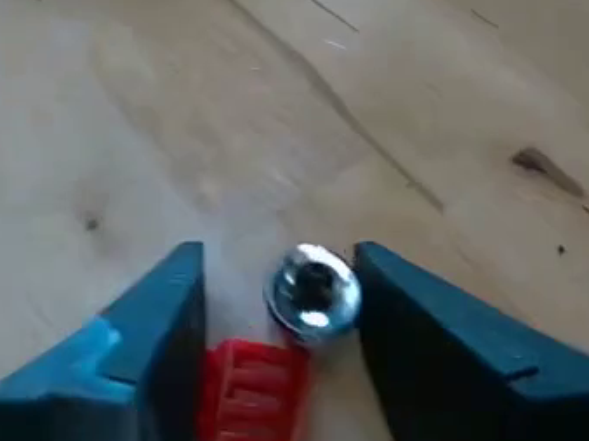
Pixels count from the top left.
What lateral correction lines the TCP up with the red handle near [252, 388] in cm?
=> The TCP must translate sideways to align with the red handle near [252, 388], by 0.7cm to the left.
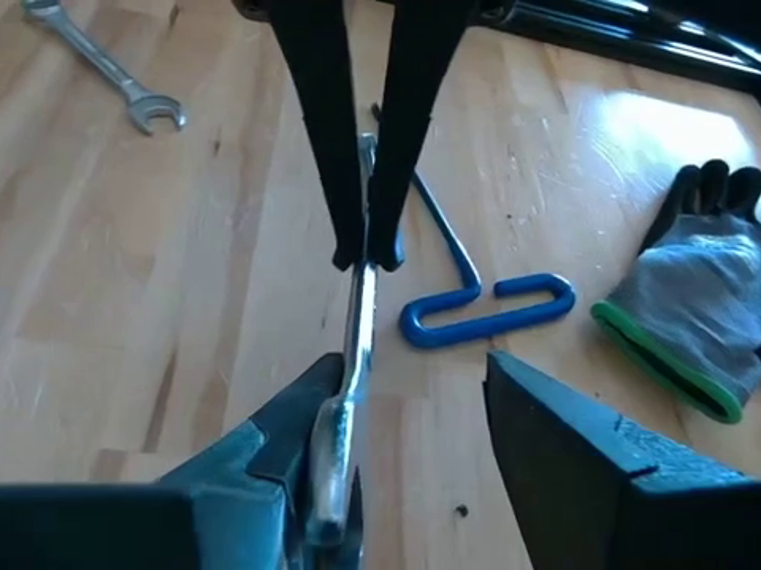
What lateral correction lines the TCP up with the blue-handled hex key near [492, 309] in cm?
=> The TCP must translate sideways to align with the blue-handled hex key near [492, 309], by 5.1cm to the right.
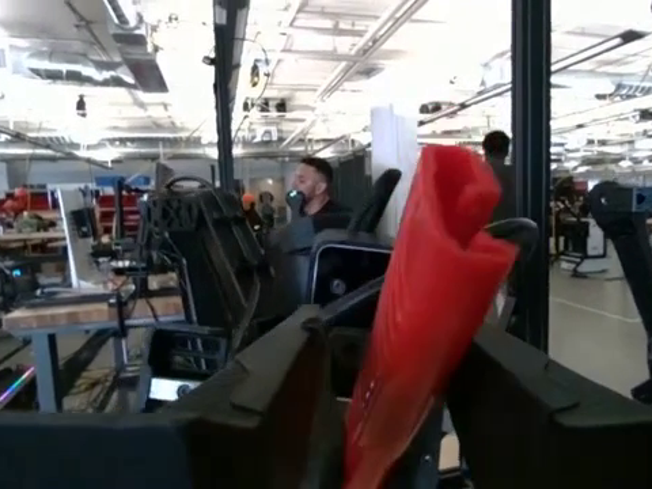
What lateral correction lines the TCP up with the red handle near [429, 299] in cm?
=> The TCP must translate sideways to align with the red handle near [429, 299], by 0.4cm to the right.
